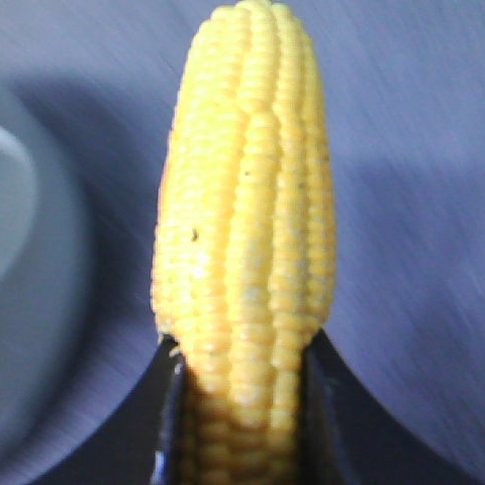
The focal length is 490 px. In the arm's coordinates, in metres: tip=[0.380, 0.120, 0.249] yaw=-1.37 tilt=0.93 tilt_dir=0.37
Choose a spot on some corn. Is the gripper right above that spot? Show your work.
Corn: pixel (243, 265)
Where the gripper would land: (231, 366)
Offset right in the picture ≈ 0.012 m
Offset up in the picture ≈ 0.007 m
Picture right, in the arm's axes = (cos(yaw), sin(yaw)) = (cos(-1.37), sin(-1.37)) = (0.199, -0.980)
Picture up, in the arm's axes = (-sin(yaw), cos(yaw)) = (0.980, 0.199)
Move = offset right × picture right + offset up × picture up = 0.012 × (0.199, -0.980) + 0.007 × (0.980, 0.199) = (0.009, -0.010) m
Goal = tip + move = (0.380, 0.120) + (0.009, -0.010) = (0.389, 0.110) m
Length of the move = √(0.009² + (-0.010)²) = 0.013 m
Lined up (within 0.02 m)? 0.013 < 0.02, so yes
